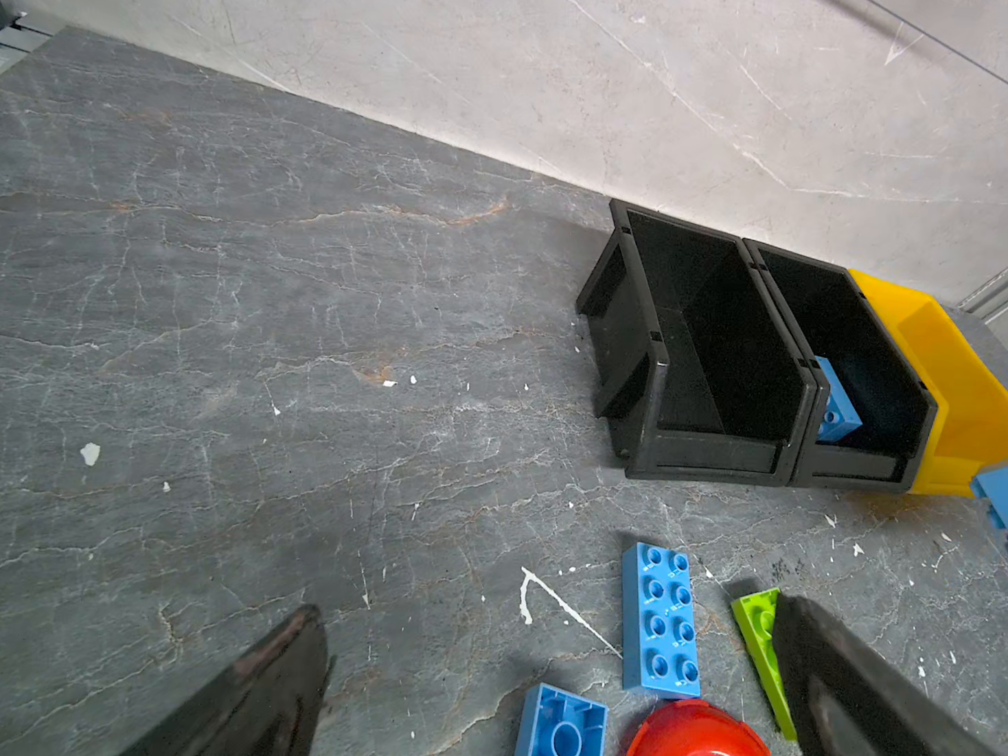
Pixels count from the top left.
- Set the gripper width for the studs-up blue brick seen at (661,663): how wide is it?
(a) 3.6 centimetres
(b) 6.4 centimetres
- a
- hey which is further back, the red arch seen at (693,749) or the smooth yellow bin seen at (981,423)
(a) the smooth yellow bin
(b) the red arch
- a
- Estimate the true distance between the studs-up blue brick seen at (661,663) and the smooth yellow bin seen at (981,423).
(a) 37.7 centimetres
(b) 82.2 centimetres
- a
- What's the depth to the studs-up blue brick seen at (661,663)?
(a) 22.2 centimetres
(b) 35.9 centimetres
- a
